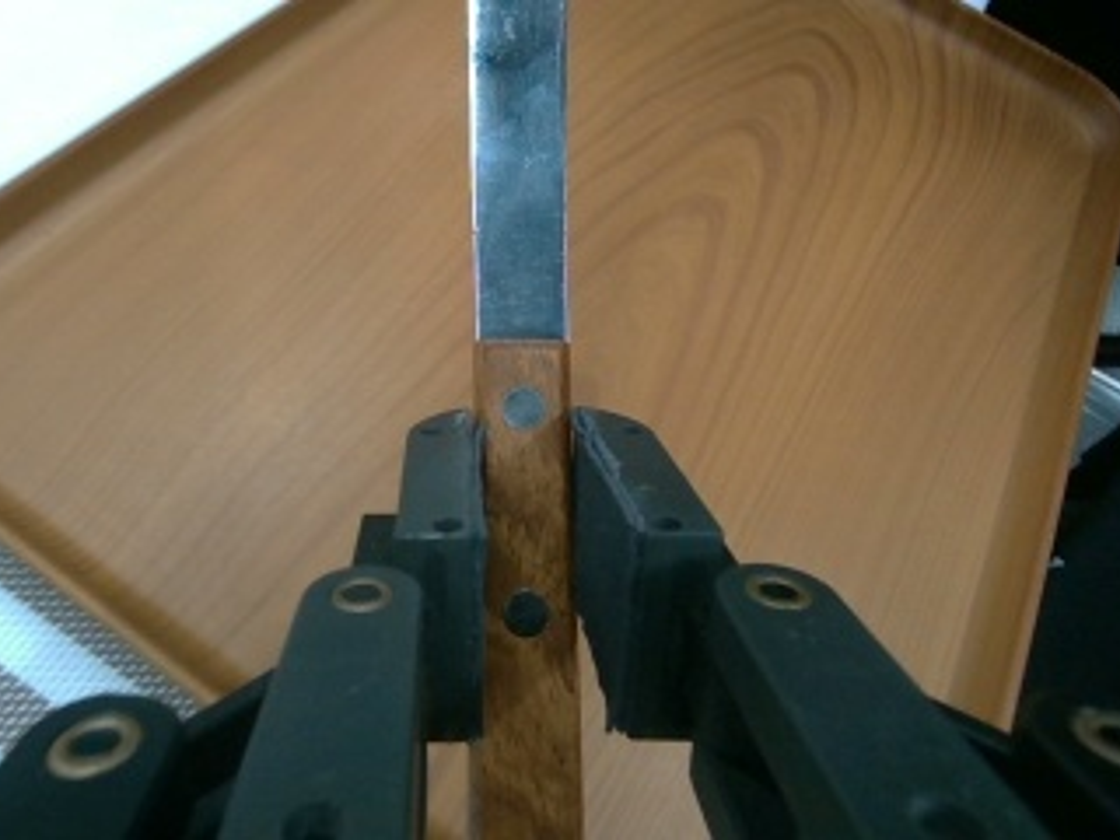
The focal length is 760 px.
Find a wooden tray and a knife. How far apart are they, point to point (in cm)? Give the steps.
Wooden tray: pixel (148, 358), depth ≈ 18.2 cm
Knife: pixel (526, 750), depth ≈ 8.8 cm
Difference in the image plane ≈ 9.8 cm
Depth difference = 18.2 − 8.8 = 9.4 cm
Total distance = √(difference in the image plane² + depth difference²) = √(9.8² + 9.4²) = 13.6 cm
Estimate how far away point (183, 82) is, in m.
0.216
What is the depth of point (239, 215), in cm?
20.8
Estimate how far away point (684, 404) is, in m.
0.206
